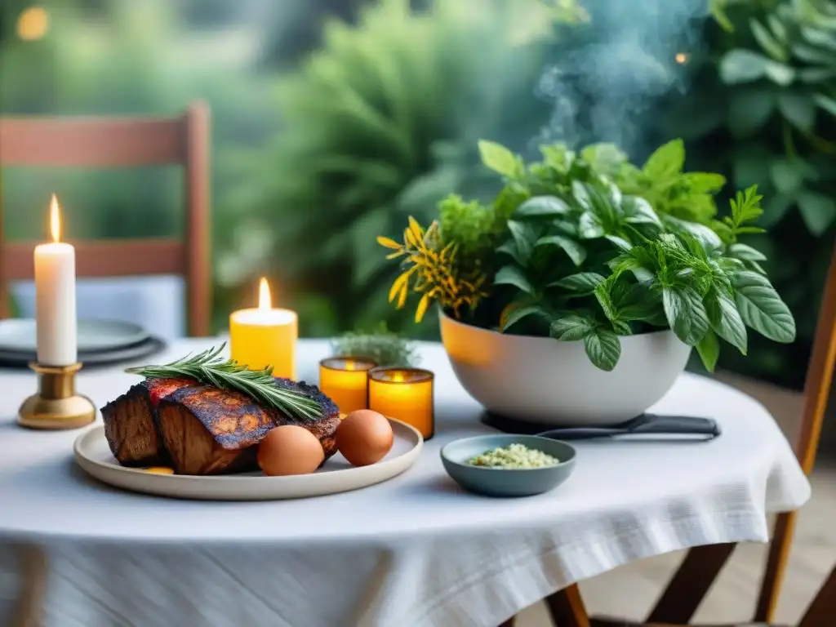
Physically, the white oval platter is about 0.26 meters in length.
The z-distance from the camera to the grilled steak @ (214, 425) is 1.33 meters.
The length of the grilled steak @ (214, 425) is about 0.18 meters.
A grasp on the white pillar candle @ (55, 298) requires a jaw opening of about 0.03 meters.
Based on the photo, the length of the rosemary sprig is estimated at 0.16 meters.
